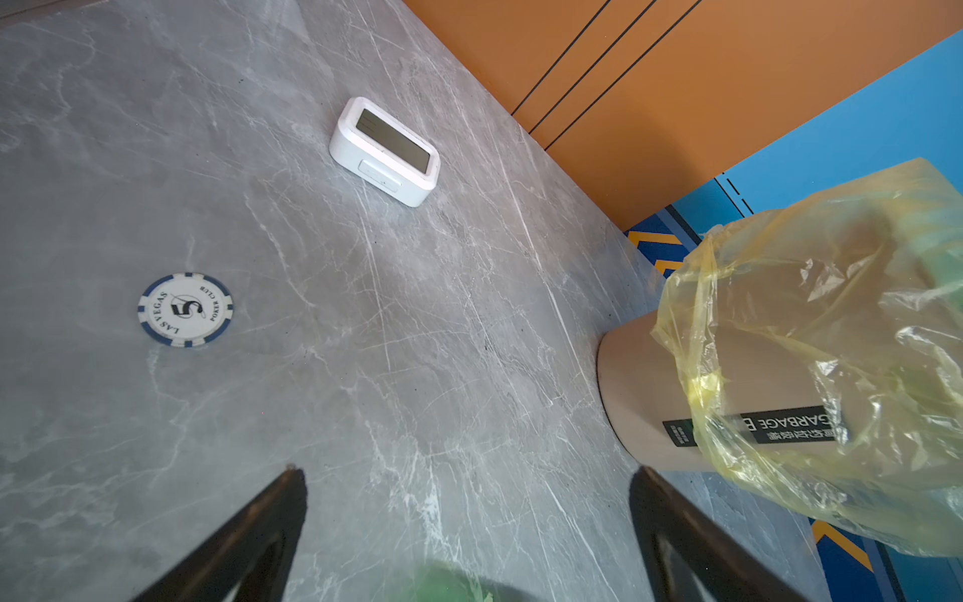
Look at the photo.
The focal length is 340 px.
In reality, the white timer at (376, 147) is 5.8 centimeters wide.
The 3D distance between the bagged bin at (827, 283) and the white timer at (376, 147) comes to 32.6 centimeters.
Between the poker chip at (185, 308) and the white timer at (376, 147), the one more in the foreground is the poker chip.
